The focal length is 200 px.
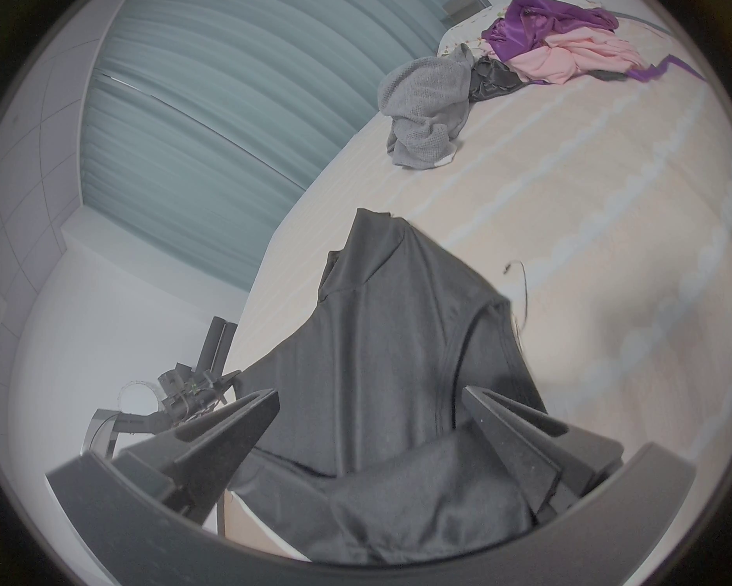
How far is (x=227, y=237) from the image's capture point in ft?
5.646

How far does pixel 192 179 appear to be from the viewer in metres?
1.200

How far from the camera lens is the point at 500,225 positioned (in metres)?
0.147

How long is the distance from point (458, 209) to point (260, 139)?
5.204ft

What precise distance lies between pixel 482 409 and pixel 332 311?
0.703ft

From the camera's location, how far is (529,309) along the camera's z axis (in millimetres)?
110

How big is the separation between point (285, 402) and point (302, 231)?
53.4cm

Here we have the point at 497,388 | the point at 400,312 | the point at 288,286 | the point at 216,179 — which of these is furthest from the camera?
the point at 216,179

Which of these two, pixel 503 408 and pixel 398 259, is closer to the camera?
pixel 503 408

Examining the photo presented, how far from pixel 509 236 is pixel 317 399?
25.6cm

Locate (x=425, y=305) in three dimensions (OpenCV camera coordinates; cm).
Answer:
(5.1, 1.1, 16.9)

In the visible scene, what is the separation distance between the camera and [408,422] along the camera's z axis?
0.438 ft

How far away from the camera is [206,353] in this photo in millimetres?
1722

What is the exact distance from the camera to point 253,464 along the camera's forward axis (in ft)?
0.875

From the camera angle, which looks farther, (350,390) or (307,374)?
(307,374)

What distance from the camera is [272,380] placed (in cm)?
33.0

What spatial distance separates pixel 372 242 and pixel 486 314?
16.7 cm

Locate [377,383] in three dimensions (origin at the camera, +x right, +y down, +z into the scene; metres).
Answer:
(0.010, 0.080, 0.171)

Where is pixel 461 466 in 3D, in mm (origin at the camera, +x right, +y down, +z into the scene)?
(59, 107, 94)

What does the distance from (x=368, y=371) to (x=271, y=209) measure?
1786mm

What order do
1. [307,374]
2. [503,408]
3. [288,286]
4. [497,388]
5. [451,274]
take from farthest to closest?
[288,286] → [307,374] → [451,274] → [497,388] → [503,408]

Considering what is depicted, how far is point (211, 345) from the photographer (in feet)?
5.882
